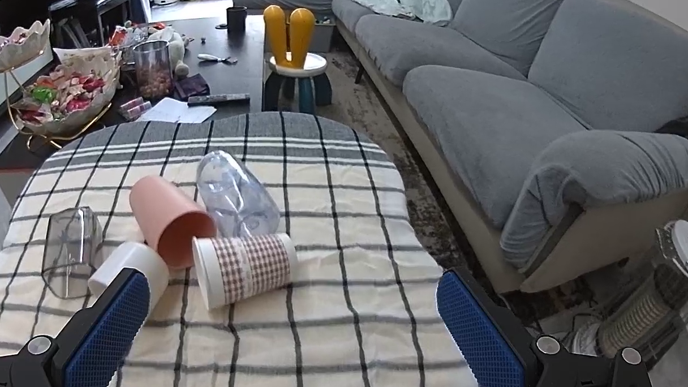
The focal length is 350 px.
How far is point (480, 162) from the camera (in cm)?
74.2
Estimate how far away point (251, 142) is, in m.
0.555
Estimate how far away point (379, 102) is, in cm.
175.9
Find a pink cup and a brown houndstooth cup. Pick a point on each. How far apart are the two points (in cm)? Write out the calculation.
Pink cup: pixel (170, 220), depth ≈ 32.5 cm
Brown houndstooth cup: pixel (239, 268), depth ≈ 30.3 cm
Gap across the image ≈ 8.2 cm
Depth gap = 32.5 - 30.3 = 2.2 cm
Straight-line distance = √(gap across the image² + depth gap²) = √(8.2² + 2.2²) = 8.5 cm
